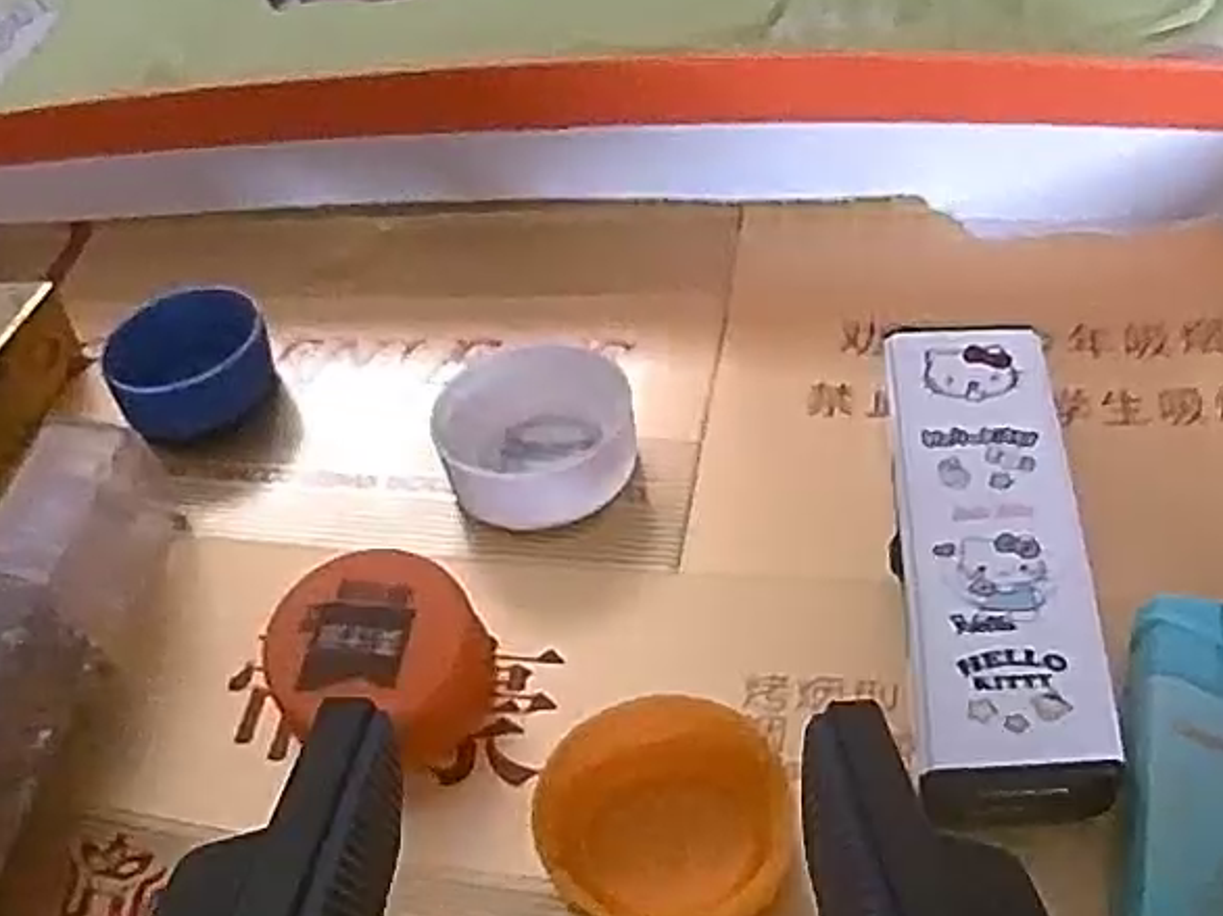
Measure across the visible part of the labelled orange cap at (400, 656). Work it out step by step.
True size ≈ 3.2 cm
Opposite edges: (270, 618), (495, 684)
Apparent size = √((495 - 270)² + (684 - 618)²) = 234 px
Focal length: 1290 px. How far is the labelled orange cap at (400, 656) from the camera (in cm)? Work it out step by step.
Depth = focal length · true size / apparent size = 1290 · 3.2 / 234 = 17.6 cm
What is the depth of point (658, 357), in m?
0.213
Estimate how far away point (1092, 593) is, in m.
0.154
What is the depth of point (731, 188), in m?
0.235
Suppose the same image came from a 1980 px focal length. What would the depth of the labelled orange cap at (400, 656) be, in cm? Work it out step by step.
Depth = focal length · true size / apparent size = 1980 · 3.2 / 234 = 27.1 cm
